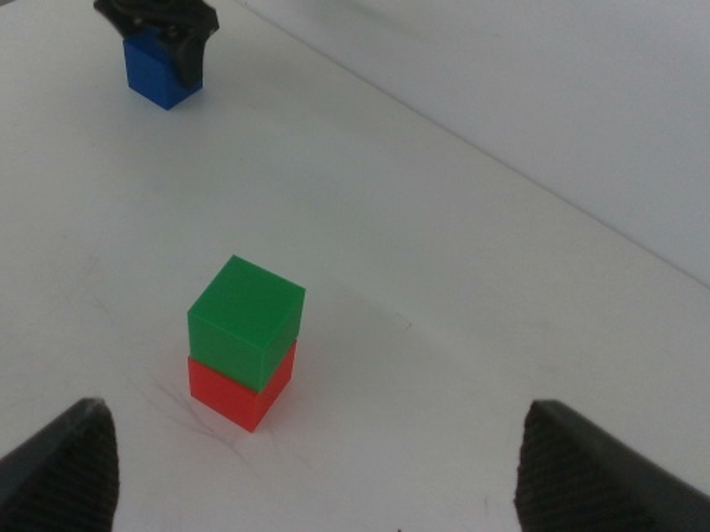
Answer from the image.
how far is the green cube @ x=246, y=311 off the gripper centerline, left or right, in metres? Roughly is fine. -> Left 0.03 m
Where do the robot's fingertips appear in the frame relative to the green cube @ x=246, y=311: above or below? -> Below
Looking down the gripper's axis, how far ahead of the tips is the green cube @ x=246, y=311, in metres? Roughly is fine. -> 0.25 m
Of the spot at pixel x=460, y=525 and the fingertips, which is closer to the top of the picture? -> The fingertips
